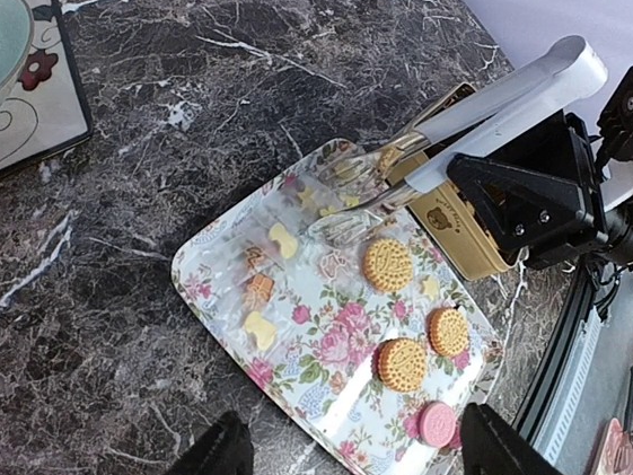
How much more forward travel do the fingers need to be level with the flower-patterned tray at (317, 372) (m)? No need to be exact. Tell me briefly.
0.15 m from the fingertips.
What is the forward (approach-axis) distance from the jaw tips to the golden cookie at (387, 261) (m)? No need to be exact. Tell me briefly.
0.23 m.
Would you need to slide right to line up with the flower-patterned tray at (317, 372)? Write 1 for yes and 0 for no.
0
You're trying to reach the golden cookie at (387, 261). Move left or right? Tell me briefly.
I'd say right.
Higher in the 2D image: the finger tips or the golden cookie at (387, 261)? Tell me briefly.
In the 2D image, the golden cookie at (387, 261) appears higher than the finger tips.
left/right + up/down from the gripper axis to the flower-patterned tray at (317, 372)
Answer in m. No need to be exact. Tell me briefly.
Shift 0.03 m left and 0.13 m down.
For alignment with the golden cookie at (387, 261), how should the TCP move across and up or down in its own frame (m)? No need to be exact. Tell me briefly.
You'd move 0.03 m right and 0.08 m down.
